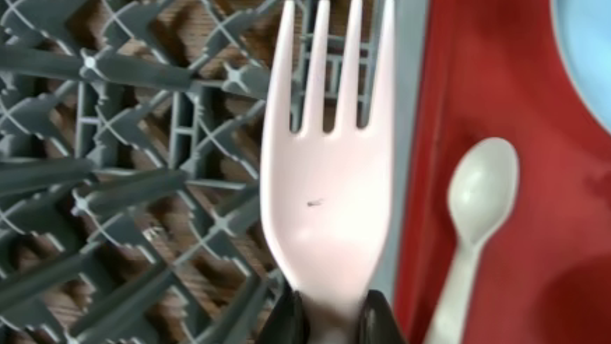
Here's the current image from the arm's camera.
The depth at the white plastic fork at (325, 204) is ten centimetres.
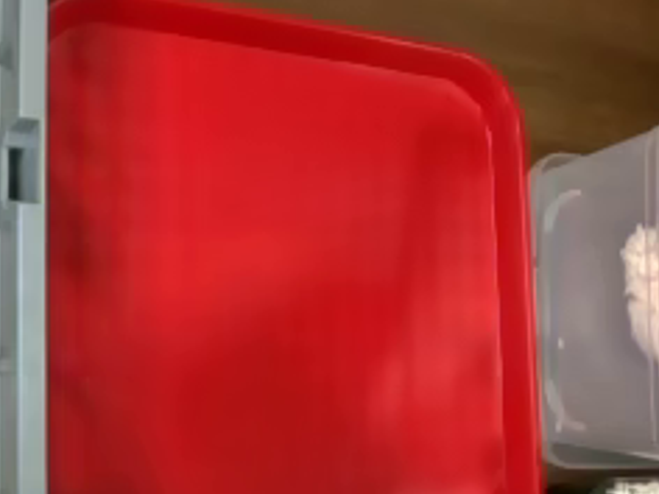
The depth at the spot at (414, 180) is fifty-one centimetres.
